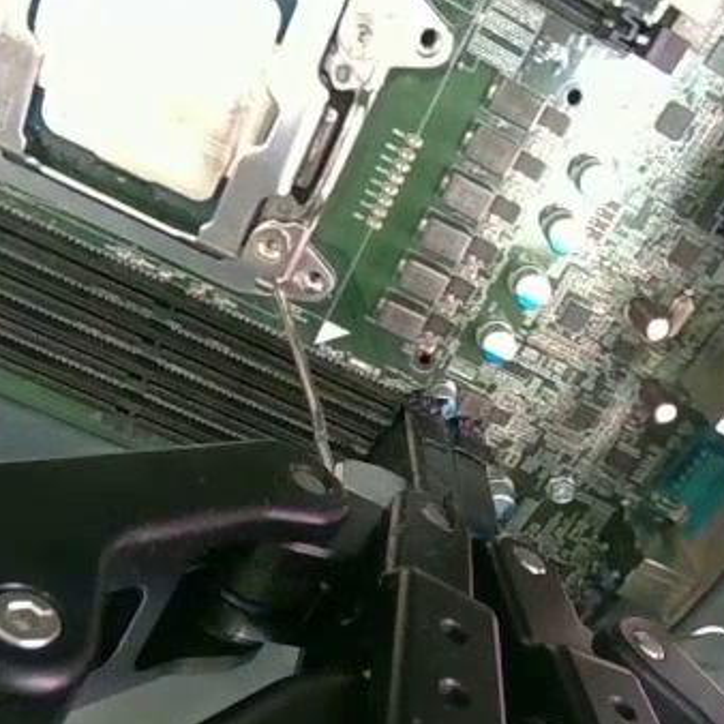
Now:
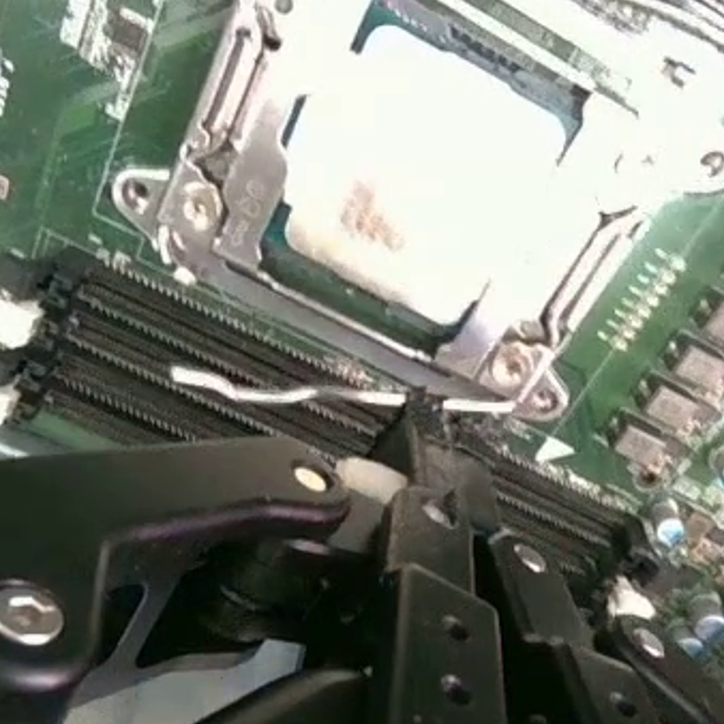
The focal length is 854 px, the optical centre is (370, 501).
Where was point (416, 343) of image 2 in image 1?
[183, 225]
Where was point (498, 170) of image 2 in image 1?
[227, 49]
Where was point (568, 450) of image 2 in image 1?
[343, 332]
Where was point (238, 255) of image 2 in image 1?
[5, 141]
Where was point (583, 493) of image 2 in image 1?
[365, 376]
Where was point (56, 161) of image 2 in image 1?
out of view
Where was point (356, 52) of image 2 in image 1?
out of view
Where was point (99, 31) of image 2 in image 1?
out of view
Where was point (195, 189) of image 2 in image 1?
out of view
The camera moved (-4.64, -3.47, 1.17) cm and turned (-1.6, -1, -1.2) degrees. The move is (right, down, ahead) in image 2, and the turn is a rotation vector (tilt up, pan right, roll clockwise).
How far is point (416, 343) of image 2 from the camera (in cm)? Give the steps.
Match in image 1: (183, 225)
Lens distortion: small
Corrected for the turn = (183, 225) rotated by (1.6, 1, 1.2) degrees = (203, 196)
Disparity in x = 203 − 416 = -213 px
Pixels from centre = 203 − 370 = -167 px
Depth = (focal length × move right − pixels from centre × move ahead) ÷ disparity = (854 × (-4.64) − (-167) × 1.17) ÷ (-213) = (-3962.56 − (-195.39)) ÷ (-213) = -3767.17 ÷ (-213) = 17.7 cm
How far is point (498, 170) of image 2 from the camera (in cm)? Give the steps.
Match in image 1: (227, 49)
Lens distortion: small
Corrected for the turn = (227, 49) rotated by (1.6, 1, 1.2) degrees = (250, 16)
Disparity in x = 250 − 498 = -248 px
Pixels from centre = 250 − 370 = -120 px
Depth = (focal length × move right − pixels from centre × move ahead) ÷ disparity = (854 × (-4.64) − (-120) × 1.17) ÷ (-248) = (-3962.56 − (-140.4)) ÷ (-248) = -3822.16 ÷ (-248) = 15.4 cm
